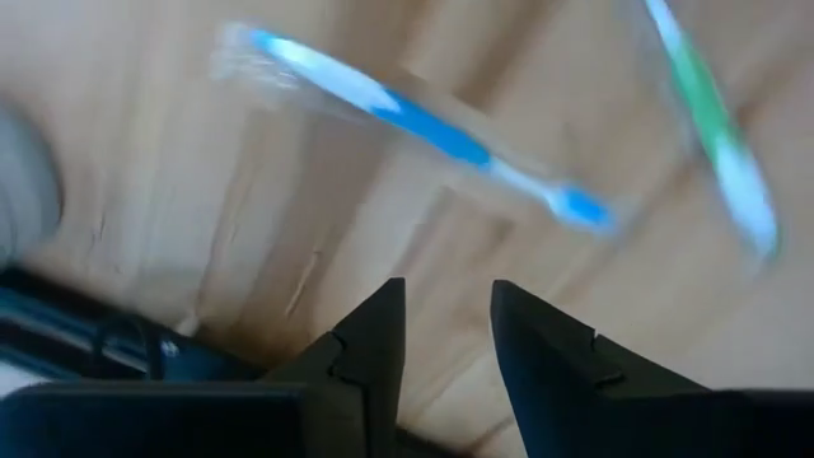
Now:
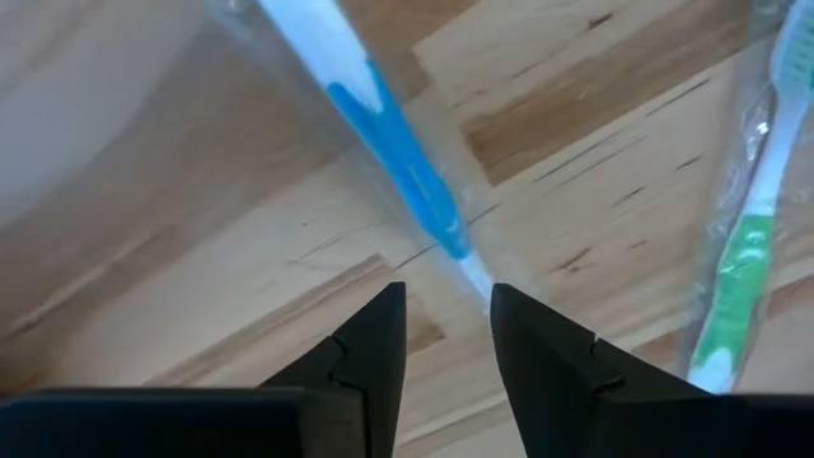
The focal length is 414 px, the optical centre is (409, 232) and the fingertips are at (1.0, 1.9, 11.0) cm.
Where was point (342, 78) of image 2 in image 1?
[371, 100]
